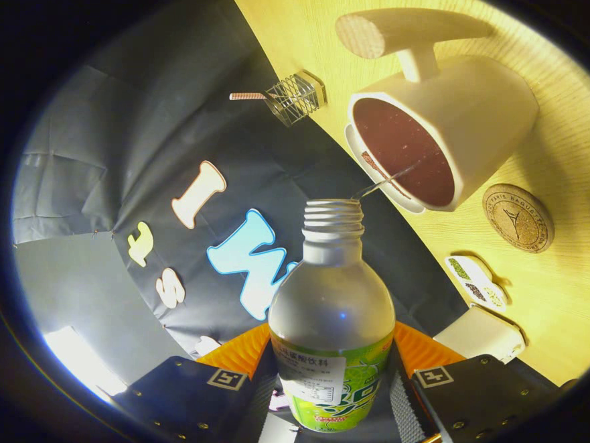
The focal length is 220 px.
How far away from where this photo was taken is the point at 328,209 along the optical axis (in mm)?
95

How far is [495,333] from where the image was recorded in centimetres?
23.6

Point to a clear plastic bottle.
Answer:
(331, 318)

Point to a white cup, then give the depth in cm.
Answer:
(446, 130), 6.5 cm

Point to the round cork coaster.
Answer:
(518, 218)

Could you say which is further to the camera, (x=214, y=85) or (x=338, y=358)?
(x=214, y=85)

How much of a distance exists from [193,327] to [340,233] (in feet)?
3.556

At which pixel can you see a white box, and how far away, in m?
[481,334], 0.265 m

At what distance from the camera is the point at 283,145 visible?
692mm

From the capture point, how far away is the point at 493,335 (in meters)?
0.235

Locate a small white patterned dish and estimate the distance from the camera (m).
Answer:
(477, 282), 0.300 m

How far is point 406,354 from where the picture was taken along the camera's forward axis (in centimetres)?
7.9

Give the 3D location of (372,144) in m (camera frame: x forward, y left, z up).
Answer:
(0.144, -0.053, 0.065)

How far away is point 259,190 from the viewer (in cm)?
71.7

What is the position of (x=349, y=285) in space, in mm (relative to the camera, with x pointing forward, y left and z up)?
(88, -23, -31)

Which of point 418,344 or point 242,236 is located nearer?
point 418,344

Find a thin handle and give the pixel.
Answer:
(247, 96)

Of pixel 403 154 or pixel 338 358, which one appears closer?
pixel 338 358

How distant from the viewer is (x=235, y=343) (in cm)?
10.3

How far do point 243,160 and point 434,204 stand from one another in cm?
72.5

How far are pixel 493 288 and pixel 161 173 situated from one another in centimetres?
126.1

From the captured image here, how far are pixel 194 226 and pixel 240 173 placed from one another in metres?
0.306

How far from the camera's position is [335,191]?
63.5 centimetres
